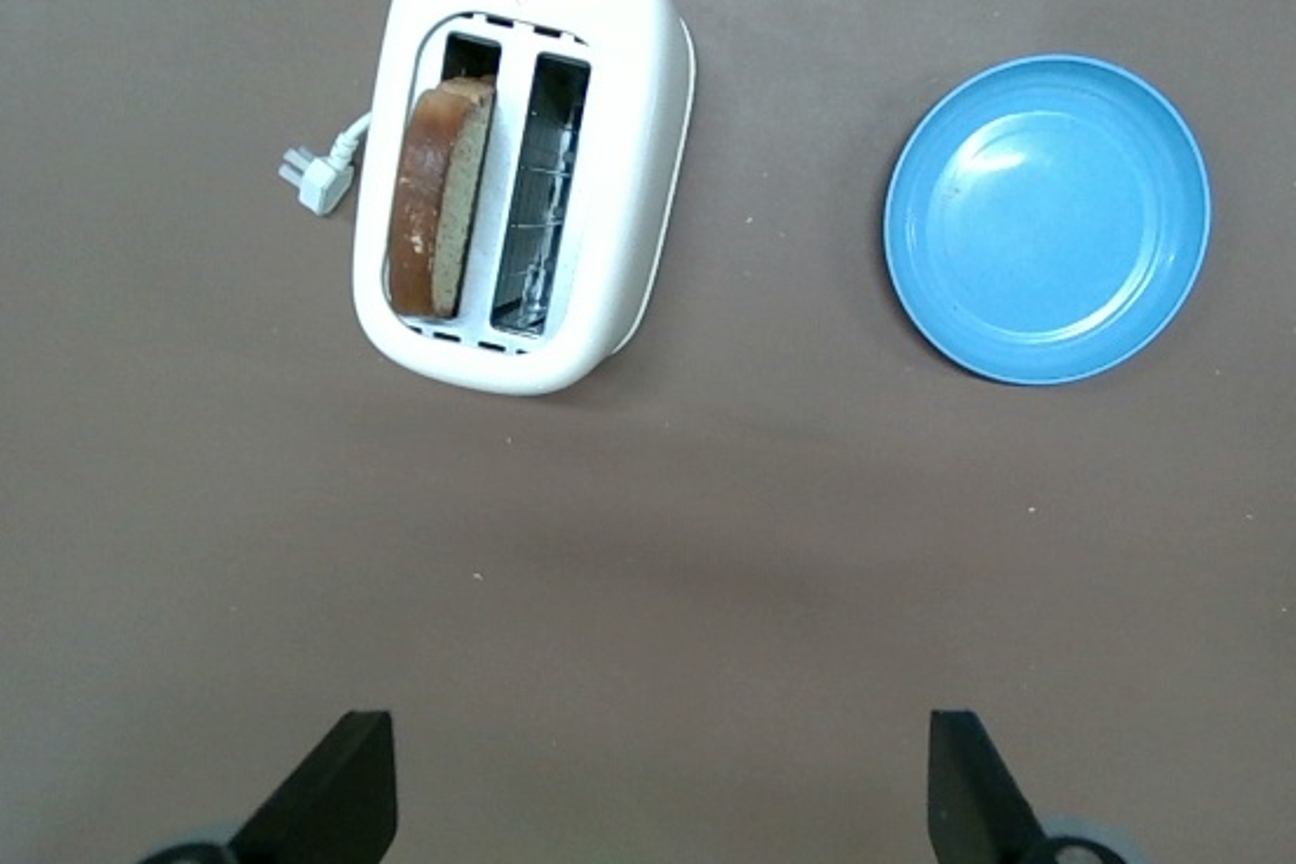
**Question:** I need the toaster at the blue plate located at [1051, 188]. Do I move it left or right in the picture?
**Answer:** right

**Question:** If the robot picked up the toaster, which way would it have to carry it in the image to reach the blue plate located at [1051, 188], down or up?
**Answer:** down

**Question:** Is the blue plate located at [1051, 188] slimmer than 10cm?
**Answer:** No

